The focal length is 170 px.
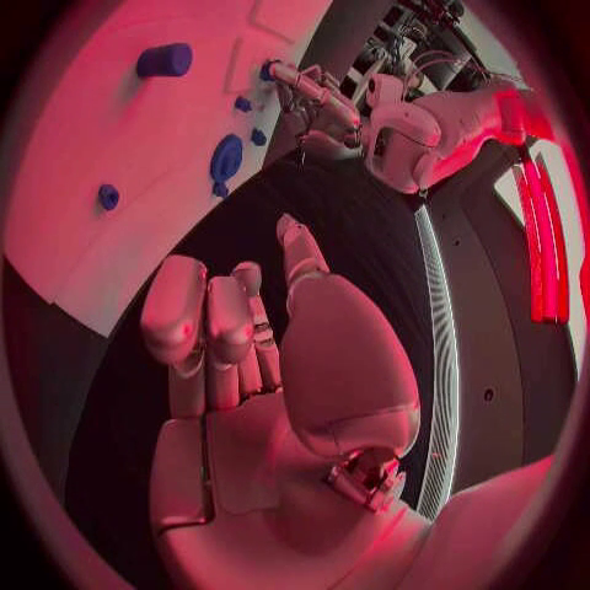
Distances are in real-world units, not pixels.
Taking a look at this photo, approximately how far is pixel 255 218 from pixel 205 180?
523 millimetres

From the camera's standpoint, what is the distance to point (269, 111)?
0.706 feet

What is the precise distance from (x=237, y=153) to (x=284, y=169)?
87.1cm

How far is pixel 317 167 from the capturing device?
44.02 inches

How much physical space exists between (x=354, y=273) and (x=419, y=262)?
4.067 feet

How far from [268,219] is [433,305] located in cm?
167.5

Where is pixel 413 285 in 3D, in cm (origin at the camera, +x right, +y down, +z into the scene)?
(109.7, -6.5, 123.9)

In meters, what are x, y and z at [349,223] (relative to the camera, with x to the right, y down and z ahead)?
(0.399, -0.391, 1.043)

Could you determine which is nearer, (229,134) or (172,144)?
(172,144)

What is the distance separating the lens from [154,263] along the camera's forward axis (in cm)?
17.5

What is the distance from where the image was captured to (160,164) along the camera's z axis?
0.346 feet

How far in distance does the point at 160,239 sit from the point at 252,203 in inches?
24.32

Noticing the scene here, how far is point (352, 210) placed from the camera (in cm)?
111.8

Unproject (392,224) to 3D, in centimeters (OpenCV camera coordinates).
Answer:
(103.0, -57.4, 143.1)

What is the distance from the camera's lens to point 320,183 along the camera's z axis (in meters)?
1.04

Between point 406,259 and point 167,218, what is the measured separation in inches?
66.88

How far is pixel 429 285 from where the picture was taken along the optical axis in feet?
4.66

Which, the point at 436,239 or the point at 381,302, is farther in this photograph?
the point at 436,239

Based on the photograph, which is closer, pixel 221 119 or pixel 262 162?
pixel 221 119

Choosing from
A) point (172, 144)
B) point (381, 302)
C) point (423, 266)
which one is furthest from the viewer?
point (423, 266)

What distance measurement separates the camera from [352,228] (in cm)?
103.9

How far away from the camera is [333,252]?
872mm

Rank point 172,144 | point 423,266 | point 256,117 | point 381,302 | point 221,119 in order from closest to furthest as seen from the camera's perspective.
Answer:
point 172,144, point 221,119, point 256,117, point 381,302, point 423,266
